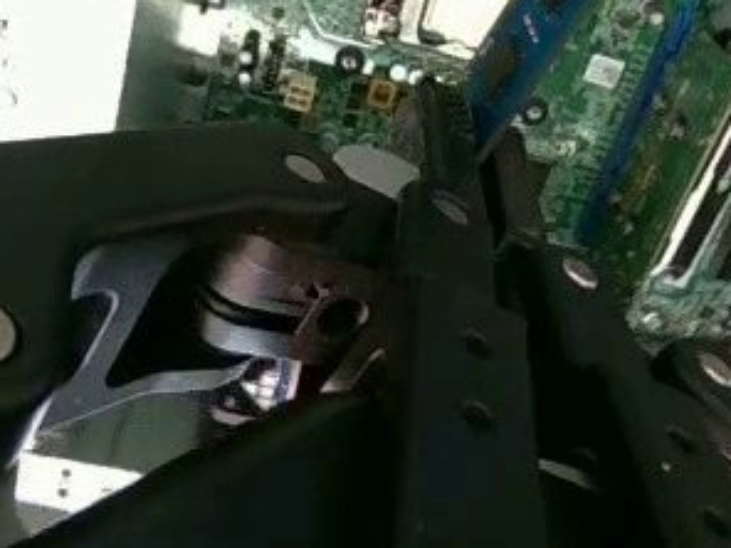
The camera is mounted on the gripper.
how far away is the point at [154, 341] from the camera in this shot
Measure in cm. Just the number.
11.0
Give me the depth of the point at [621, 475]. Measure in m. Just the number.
0.093
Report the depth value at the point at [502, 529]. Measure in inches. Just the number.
3.0
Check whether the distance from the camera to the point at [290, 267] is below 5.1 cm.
No.
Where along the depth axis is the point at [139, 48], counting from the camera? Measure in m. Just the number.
0.238
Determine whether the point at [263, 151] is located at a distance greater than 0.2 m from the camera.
No.
